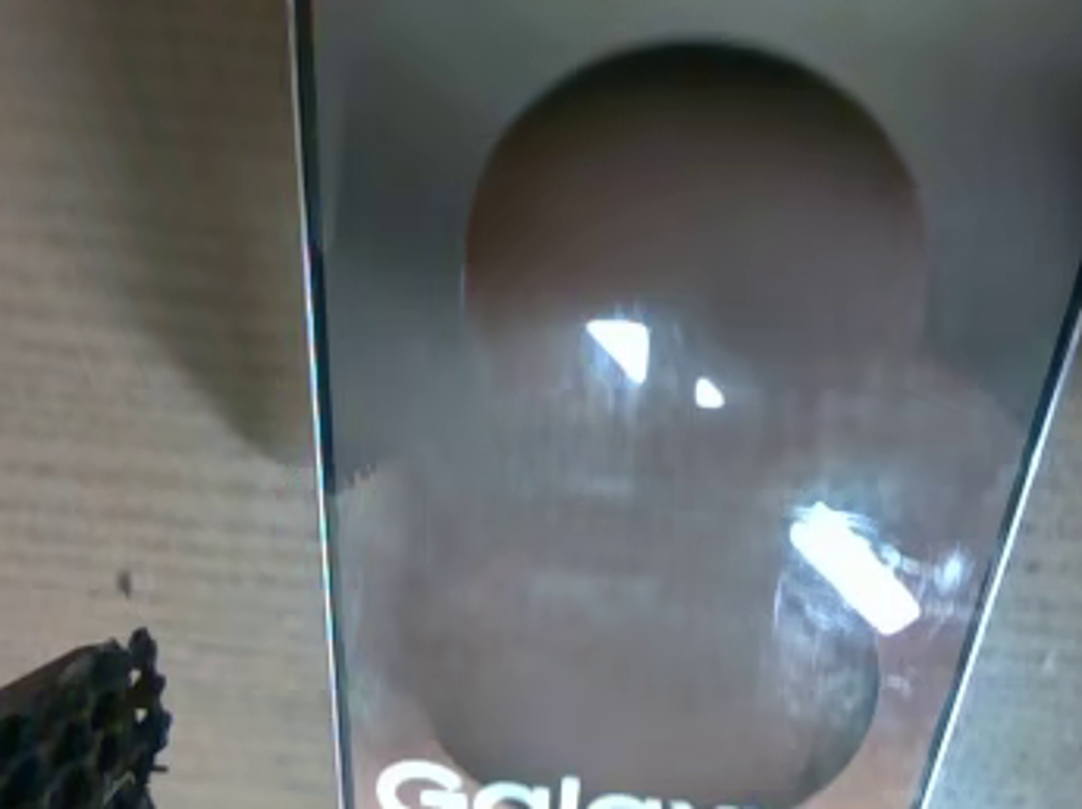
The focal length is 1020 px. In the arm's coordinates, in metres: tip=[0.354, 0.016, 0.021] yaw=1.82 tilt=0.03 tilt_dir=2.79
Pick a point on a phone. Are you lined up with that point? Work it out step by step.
Phone: pixel (729, 32)
Going straight down, the gripper lands at: (673, 561)
Gap right in the image ≈ 0.005 m
Gap up in the image ≈ 0.059 m
Image right, in the arm's axes = (cos(yaw), sin(yaw)) = (cos(1.82), sin(1.82)) = (-0.247, 0.969)
Image up, in the arm's axes = (-sin(yaw), cos(yaw)) = (-0.969, -0.247)
Move = gap right × image right + gap up × image up = 0.005 × (-0.247, 0.969) + 0.059 × (-0.969, -0.247) = (-0.058, -0.010) m
Target = tip + move = (0.354, 0.016) + (-0.058, -0.010) = (0.296, 0.006) m
Distance to move = √((-0.058)² + (-0.010)²) = 0.059 m
Lined up (within 0.02 m)? 0.059 ≥ 0.02, so no
